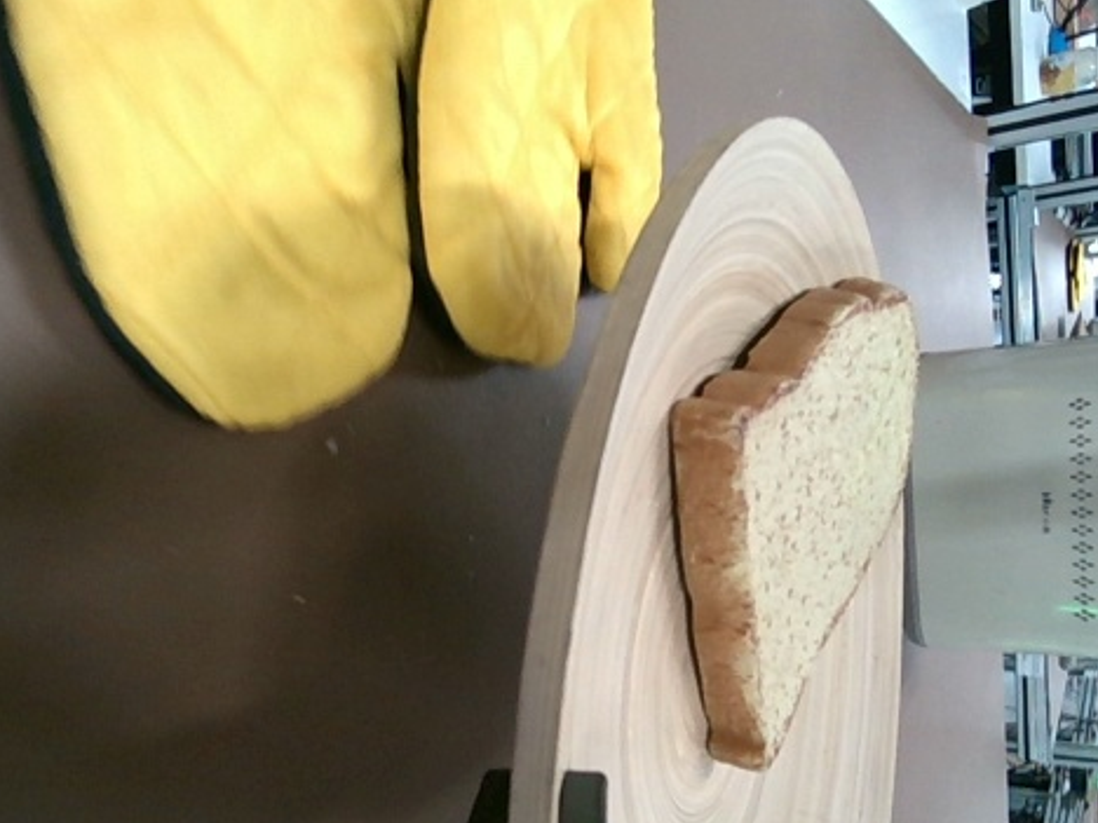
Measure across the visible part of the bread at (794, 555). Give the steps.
Physical span ≈ 12.1 cm
Opposite edges: (794, 303), (794, 711)
Span in the image = 711 − 303 = 408 px
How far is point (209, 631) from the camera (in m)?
0.21
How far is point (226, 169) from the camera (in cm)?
19.2
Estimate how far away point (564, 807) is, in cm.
14.7
